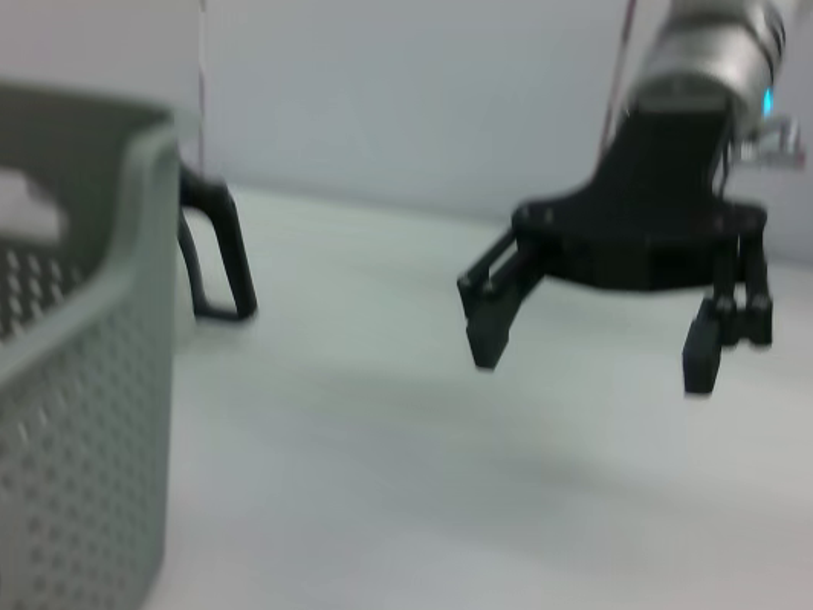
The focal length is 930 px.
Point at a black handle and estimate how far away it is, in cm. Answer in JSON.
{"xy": [204, 196], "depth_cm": 53.6}
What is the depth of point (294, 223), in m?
0.830
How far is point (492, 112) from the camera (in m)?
0.852
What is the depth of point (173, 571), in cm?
38.9
